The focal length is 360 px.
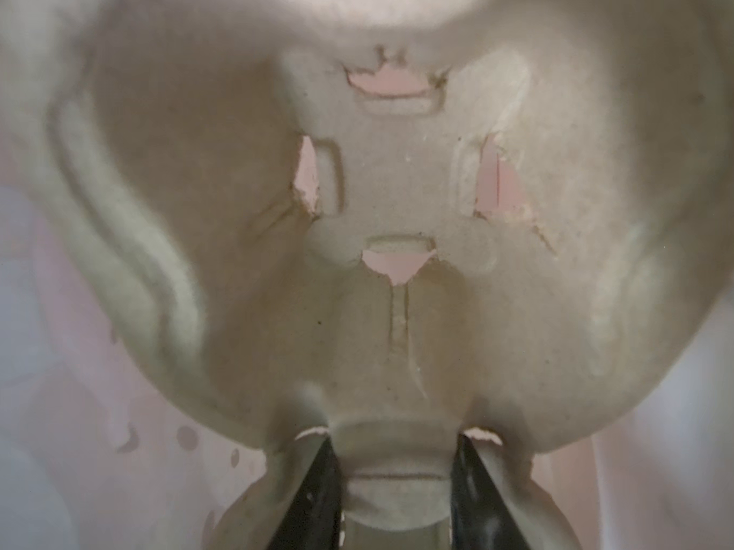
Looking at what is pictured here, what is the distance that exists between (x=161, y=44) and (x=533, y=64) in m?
0.064

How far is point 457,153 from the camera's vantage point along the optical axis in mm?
89

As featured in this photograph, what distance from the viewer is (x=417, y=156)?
0.298 ft

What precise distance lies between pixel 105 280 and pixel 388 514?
0.082 metres

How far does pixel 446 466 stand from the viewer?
9.4 cm

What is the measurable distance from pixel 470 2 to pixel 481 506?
8.1 centimetres

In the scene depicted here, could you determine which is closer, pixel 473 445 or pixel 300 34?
pixel 300 34

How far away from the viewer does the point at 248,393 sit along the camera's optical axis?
0.313 ft

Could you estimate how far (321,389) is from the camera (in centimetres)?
10.1

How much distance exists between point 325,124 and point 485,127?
38mm

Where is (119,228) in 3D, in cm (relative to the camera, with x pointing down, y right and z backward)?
(-0.8, -4.3, -6.7)

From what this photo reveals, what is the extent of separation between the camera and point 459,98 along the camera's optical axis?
78 mm

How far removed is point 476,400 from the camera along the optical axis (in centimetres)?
9.7

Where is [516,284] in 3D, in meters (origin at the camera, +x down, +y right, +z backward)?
(0.002, 0.041, -0.097)

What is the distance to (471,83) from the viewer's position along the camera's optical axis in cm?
7.4

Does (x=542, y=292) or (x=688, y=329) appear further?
(x=542, y=292)

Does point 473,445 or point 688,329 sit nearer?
point 688,329

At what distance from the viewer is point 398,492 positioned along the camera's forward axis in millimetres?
95

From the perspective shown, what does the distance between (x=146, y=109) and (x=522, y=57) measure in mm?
67

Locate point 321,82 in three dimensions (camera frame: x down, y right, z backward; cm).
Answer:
(-4.0, -1.0, -7.8)

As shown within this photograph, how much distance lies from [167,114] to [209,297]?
0.119ft
